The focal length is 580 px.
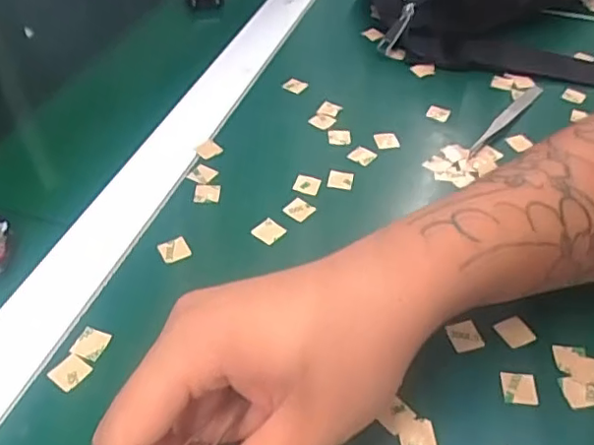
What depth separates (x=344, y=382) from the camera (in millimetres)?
200

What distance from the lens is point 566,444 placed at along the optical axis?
0.255m

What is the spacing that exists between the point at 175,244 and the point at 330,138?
13.9cm

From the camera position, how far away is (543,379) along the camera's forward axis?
0.275 metres

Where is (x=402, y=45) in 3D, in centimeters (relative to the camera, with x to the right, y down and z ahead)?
(8.8, -14.6, 48.2)

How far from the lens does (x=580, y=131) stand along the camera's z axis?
285 mm

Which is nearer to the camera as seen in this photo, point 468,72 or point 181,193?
point 181,193

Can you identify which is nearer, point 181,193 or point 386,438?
point 386,438

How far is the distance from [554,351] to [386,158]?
165 millimetres

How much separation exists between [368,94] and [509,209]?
0.728 ft

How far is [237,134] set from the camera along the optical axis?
15.84 inches

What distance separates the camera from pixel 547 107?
1.457ft

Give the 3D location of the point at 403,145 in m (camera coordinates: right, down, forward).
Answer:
(0.074, -0.054, 0.403)

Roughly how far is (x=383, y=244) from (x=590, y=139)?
12.5cm

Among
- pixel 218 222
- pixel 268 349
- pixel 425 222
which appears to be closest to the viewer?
pixel 268 349

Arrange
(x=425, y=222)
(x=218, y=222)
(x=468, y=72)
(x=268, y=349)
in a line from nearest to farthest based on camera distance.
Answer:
(x=268, y=349), (x=425, y=222), (x=218, y=222), (x=468, y=72)

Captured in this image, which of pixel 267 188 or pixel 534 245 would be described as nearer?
pixel 534 245

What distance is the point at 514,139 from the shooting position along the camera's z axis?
406mm

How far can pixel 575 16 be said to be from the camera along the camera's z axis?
1.810 feet

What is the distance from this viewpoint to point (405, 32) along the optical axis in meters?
0.477

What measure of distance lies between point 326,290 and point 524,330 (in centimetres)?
13.8

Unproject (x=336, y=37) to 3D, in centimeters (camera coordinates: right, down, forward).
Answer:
(3.5, -16.0, 50.5)

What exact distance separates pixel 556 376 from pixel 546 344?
0.058 feet
